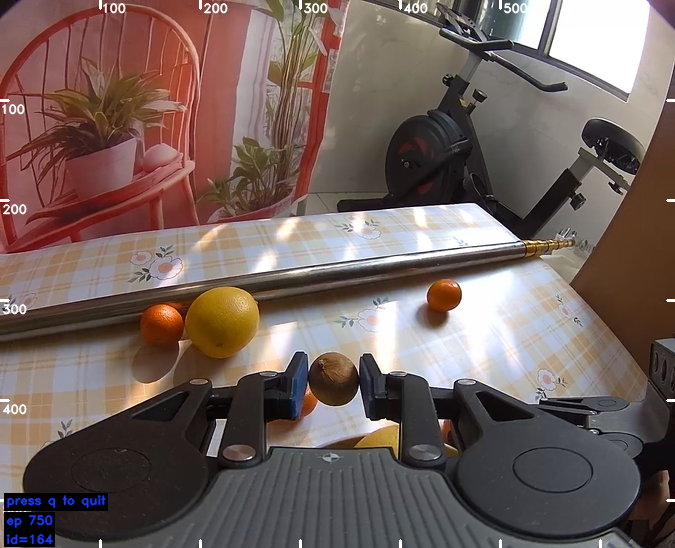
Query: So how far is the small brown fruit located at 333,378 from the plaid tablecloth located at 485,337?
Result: about 0.254m
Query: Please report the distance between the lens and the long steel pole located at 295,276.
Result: about 0.298m
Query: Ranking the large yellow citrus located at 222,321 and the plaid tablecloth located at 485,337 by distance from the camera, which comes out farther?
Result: the plaid tablecloth
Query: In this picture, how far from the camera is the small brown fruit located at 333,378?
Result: about 0.134m
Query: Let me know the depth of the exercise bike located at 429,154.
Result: about 1.149m
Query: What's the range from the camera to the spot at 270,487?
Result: about 0.050m
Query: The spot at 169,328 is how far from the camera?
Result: about 0.226m
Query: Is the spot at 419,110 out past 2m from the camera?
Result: no
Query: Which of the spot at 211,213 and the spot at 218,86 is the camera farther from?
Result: the spot at 211,213
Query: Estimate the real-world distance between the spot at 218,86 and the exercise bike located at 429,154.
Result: about 0.888m
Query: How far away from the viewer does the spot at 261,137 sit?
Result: about 0.730m
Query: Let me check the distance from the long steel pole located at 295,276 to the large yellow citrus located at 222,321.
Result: about 0.096m
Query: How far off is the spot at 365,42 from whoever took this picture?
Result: about 1.046m
